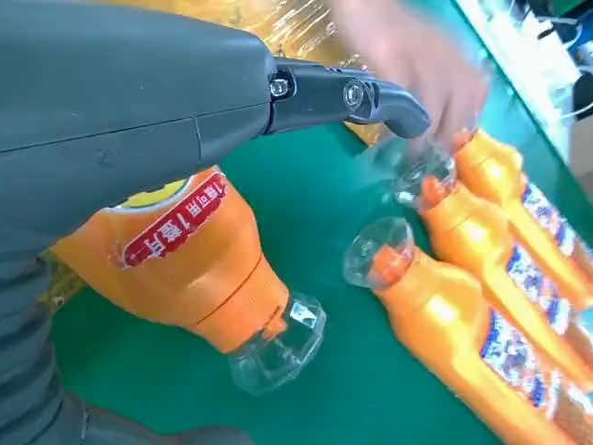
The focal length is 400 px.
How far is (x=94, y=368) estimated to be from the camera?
0.634 ft

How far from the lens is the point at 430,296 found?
0.293m

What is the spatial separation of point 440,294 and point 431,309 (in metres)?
0.013

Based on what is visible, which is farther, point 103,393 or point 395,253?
point 395,253

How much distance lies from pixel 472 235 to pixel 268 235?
0.599 feet

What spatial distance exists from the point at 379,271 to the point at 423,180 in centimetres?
10.9

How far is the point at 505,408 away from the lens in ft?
1.038

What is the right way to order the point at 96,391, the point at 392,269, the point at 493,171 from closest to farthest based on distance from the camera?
the point at 96,391 < the point at 392,269 < the point at 493,171

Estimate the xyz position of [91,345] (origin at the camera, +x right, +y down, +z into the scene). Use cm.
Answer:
(-9.8, 5.9, 19.6)

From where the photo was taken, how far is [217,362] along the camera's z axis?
229 millimetres

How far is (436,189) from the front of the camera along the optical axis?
1.127 ft

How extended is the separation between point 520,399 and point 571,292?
0.180 m

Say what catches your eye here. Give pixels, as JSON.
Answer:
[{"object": "held bottle", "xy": [192, 249]}]

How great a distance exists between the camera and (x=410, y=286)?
289 millimetres

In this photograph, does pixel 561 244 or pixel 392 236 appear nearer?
pixel 392 236

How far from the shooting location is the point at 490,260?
1.116 feet

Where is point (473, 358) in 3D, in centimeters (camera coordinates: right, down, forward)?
(14.2, 10.9, 30.7)

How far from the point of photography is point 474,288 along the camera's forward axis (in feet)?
1.029
